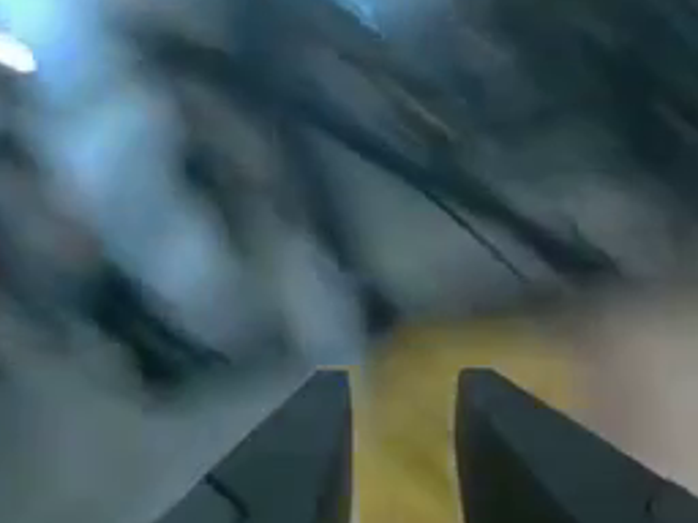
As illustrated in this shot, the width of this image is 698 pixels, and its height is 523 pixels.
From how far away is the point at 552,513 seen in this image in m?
0.074

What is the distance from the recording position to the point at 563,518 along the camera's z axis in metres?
0.072

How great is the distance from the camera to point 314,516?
0.069 m

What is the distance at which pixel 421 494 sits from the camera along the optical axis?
515 mm

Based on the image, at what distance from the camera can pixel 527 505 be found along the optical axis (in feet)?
0.264

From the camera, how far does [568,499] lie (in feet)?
0.240

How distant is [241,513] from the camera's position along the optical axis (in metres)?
0.069
